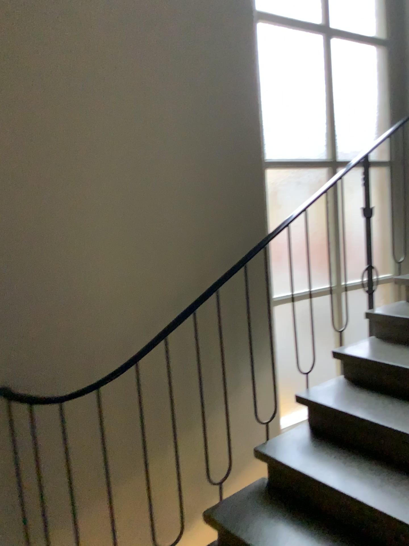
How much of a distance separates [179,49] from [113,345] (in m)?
1.45

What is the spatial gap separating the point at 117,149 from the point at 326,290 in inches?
65.6

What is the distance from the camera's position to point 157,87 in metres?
2.14

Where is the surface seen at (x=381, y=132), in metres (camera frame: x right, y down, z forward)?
(1.36, -1.03, 3.43)

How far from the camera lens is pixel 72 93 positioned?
1923mm

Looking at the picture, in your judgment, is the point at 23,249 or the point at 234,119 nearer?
the point at 23,249

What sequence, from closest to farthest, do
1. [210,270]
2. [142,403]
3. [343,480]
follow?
1. [343,480]
2. [142,403]
3. [210,270]

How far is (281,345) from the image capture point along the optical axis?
306 centimetres

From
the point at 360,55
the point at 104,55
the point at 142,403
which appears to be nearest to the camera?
the point at 104,55

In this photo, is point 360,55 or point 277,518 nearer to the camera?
point 277,518

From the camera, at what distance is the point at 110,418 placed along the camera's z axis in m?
2.08

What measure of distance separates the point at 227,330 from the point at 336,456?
796 millimetres

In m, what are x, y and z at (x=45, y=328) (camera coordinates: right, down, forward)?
(-0.67, 0.26, 1.90)

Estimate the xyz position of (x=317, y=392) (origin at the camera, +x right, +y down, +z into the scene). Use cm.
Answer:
(58, 64, 231)

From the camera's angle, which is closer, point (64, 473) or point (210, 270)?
point (64, 473)

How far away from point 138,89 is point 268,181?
1084 mm

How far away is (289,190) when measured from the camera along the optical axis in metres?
2.93

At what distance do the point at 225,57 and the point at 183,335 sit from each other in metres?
1.44

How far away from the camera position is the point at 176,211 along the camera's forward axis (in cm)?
222

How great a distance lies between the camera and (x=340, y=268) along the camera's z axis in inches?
122

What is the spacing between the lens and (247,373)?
2482 mm

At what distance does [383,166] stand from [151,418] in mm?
2363

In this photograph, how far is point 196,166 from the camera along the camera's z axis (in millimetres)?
2268
